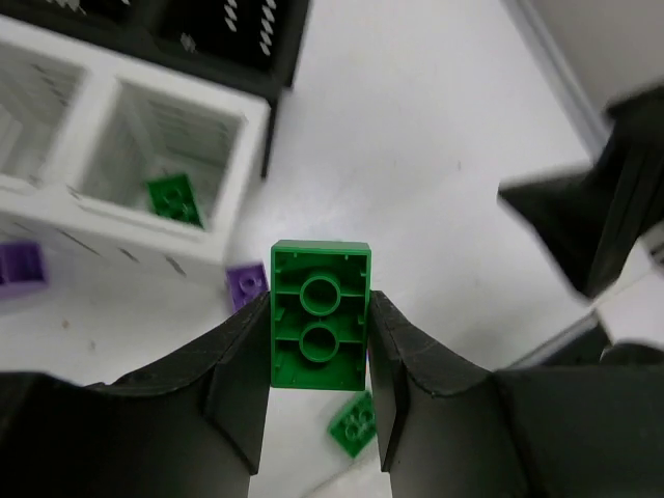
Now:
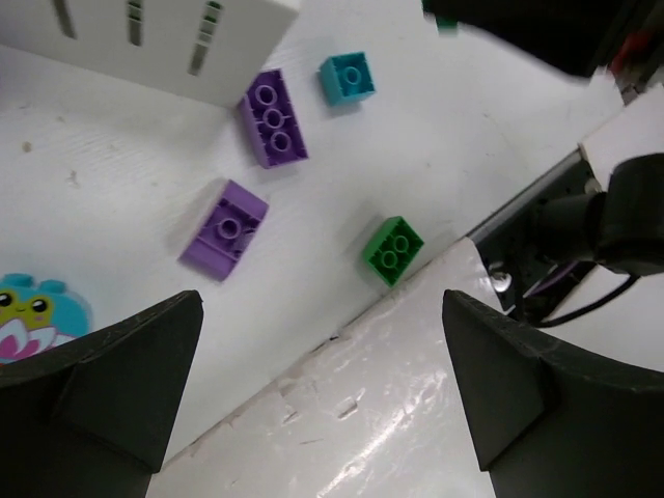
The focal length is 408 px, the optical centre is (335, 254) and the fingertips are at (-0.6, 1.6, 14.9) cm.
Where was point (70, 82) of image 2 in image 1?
[101, 275]
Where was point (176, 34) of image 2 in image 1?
[157, 261]
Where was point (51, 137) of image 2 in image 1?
[83, 316]
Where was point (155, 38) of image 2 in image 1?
[145, 260]
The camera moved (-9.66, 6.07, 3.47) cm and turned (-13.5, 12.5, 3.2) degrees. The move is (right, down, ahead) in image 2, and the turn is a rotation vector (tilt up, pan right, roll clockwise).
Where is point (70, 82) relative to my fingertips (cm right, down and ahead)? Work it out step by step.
In image 1: (101, 275)
Lens distortion: small
Corrected for the turn = (101, 275) rotated by (13.5, -12.5, -3.2) degrees = (-42, 191)
Parallax in x = -42 - 70 = -112 px
Pixels from centre = -42 - 335 = -377 px
Depth = (focal length · move right - pixels from centre · move ahead) / parallax = (408 · (-9.66) - (-377) · 3.47) / (-112) = (-3941.28 - (-1308.19)) / (-112) = -2633.09 / (-112) = 23.5 cm
Right of the camera ≈ -15.5 cm
Down from the camera ≈ -10.1 cm
Offset = (right, down, depth) - fingertips = (-15.5, -10.1, 23.5) - (-0.6, 1.6, 14.9) = (-14.9, -11.7, 8.6) cm
Between the fingers? no
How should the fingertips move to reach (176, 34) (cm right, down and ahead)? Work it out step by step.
In image 1: (157, 261)
Lens distortion: small
Corrected for the turn = (157, 261) rotated by (13.5, -12.5, -3.2) degrees = (30, 172)
Parallax in x = 30 - 176 = -146 px
Pixels from centre = 30 - 335 = -305 px
Depth = (focal length · move right - pixels from centre · move ahead) / parallax = (408 · (-9.66) - (-305) · 3.47) / (-146) = (-3941.28 - (-1058.35)) / (-146) = -2882.93 / (-146) = 19.7 cm
Right of the camera ≈ -7.7 cm
Down from the camera ≈ -10.8 cm
Offset = (right, down, depth) - fingertips = (-7.7, -10.8, 19.7) - (-0.6, 1.6, 14.9) = (-7.1, -12.4, 4.8) cm
Between the fingers? no
